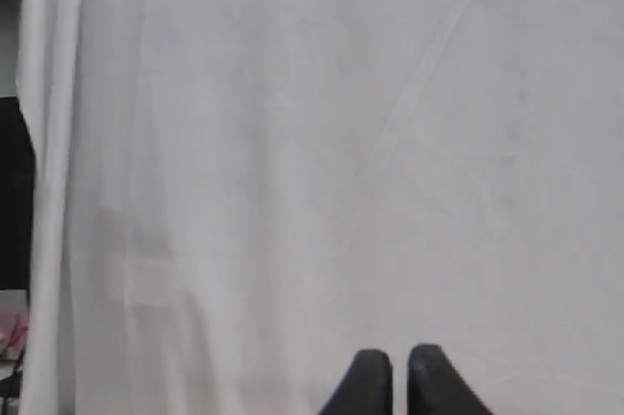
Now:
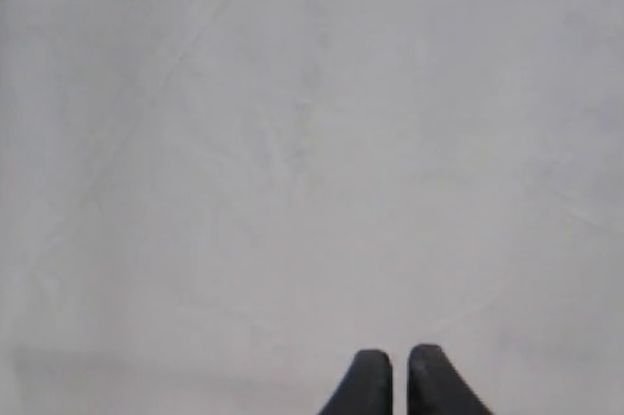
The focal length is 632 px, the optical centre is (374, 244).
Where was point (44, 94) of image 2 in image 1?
[300, 183]
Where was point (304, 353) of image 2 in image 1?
[537, 380]
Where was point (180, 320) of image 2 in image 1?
hidden
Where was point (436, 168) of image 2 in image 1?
out of view
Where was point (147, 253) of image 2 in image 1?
[392, 301]
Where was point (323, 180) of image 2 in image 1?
[536, 224]
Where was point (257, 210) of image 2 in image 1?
[479, 256]
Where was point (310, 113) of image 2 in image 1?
[516, 165]
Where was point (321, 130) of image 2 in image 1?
[528, 179]
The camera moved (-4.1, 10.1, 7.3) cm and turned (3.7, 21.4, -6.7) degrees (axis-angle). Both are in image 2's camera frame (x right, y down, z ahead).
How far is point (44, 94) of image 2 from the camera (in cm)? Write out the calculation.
In image 1: (300, 183)
Lens distortion: small
With the camera's turn undone = (300, 183) rotated by (-3.7, -21.4, 6.7) degrees = (45, 195)
Parallax in y = 195 - 94 = 101 px
Pixels from centre = 195 - 244 = -49 px
Depth = (focal length · move down - pixels from centre · move ahead) / parallax = (632 · 10.1 - (-49) · 7.3) / 101 = (6383.2 - (-357.7)) / 101 = 6740.9 / 101 = 66.7 cm
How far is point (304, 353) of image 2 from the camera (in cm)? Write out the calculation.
In image 1: (537, 380)
Lens distortion: small
With the camera's turn undone = (537, 380) rotated by (-3.7, -21.4, 6.7) degrees = (279, 425)
Parallax in y = 425 - 353 = 72 px
Pixels from centre = 425 - 244 = 181 px
Depth = (focal length · move down - pixels from centre · move ahead) / parallax = (632 · 10.1 - 181 · 7.3) / 72 = (6383.2 - 1321.3) / 72 = 5061.9 / 72 = 70.3 cm
